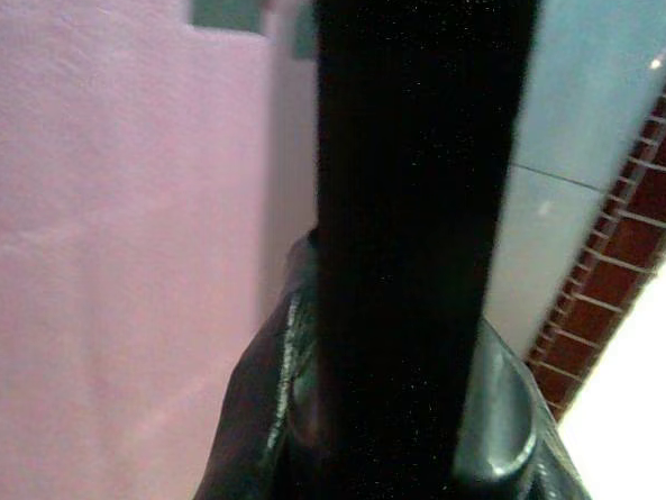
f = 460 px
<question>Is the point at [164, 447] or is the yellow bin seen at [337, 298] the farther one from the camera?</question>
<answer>I can't spot any yellow bin.</answer>
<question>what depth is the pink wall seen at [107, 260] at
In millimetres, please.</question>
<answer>approximately 276 millimetres</answer>
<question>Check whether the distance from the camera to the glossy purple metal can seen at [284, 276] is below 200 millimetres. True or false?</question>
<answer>No glossy purple metal can in view, so I can't say.</answer>
